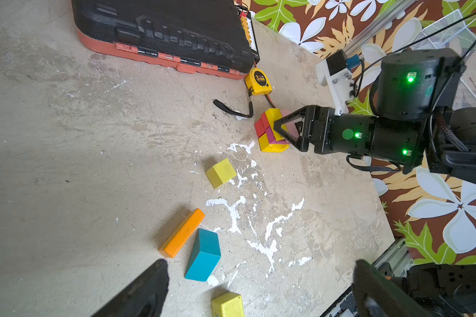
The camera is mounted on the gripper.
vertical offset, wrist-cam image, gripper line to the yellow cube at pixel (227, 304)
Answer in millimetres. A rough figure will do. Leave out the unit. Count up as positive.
-155
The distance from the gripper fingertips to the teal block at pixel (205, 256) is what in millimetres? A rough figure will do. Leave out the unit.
164
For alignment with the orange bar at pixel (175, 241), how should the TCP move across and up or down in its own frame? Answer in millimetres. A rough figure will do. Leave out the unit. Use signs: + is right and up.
-96, -82
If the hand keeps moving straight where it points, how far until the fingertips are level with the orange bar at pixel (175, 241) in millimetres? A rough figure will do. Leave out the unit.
94
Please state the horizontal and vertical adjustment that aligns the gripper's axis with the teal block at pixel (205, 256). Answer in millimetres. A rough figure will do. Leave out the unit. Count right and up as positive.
-67, -112
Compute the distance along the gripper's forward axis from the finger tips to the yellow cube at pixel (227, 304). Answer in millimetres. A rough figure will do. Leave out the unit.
71
